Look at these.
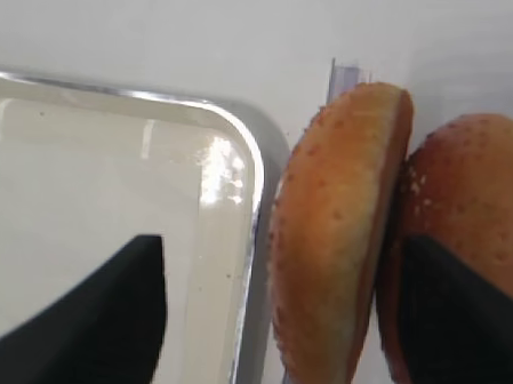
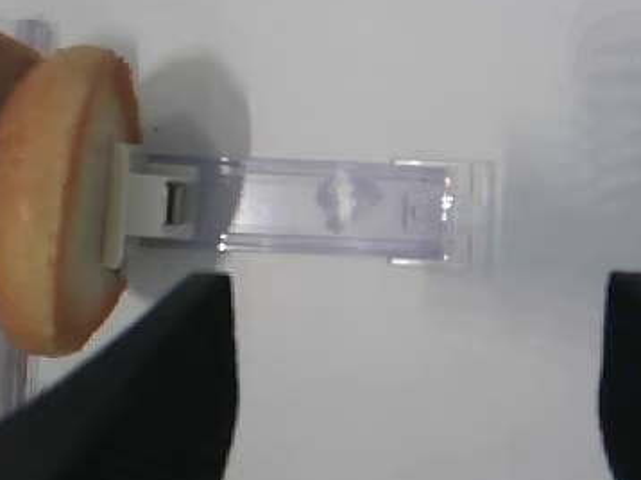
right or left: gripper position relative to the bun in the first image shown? Left.
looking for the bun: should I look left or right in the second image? Left.
